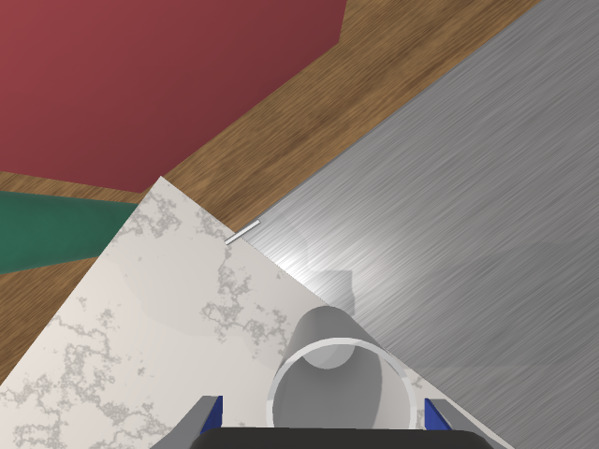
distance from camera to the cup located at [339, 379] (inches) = 10
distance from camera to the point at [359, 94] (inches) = 48
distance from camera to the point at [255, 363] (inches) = 11
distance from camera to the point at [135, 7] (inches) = 21
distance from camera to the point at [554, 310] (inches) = 11
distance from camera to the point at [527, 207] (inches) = 11
